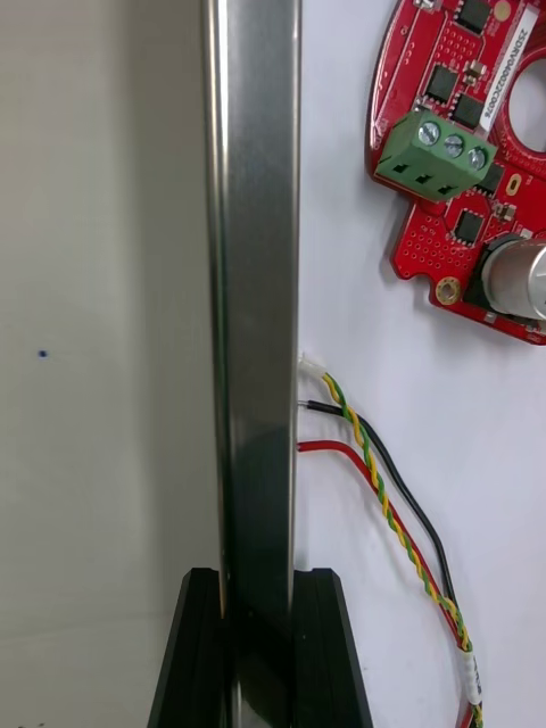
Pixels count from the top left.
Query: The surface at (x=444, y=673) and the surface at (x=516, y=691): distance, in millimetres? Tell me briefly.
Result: distance from the surface at (x=444, y=673) to the surface at (x=516, y=691) is roughly 41 millimetres
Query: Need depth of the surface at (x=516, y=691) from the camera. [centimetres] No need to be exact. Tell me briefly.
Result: In camera coordinates, the surface at (x=516, y=691) has a depth of 20 centimetres.
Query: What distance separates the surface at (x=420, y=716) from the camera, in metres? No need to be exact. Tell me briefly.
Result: The surface at (x=420, y=716) sits 0.19 metres from the camera.
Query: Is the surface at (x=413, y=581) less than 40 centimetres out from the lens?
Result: yes
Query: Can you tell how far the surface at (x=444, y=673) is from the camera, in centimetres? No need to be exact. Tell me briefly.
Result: Measured from the camera, the surface at (x=444, y=673) is 19 centimetres away.
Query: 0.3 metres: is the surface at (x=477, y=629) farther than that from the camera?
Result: no
